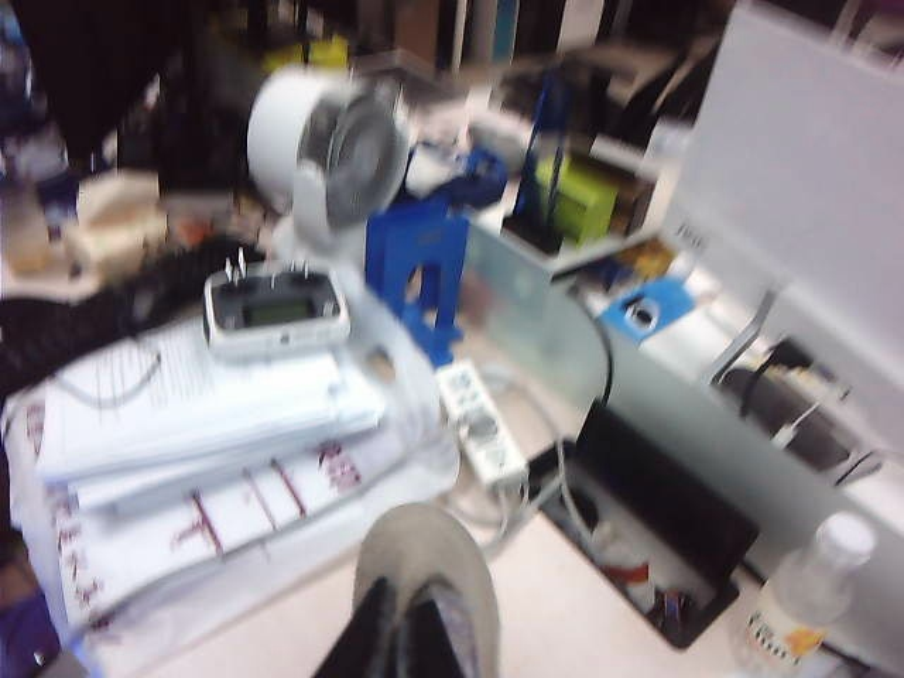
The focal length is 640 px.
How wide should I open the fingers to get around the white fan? 0.24 m.
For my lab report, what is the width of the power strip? 0.06 m.
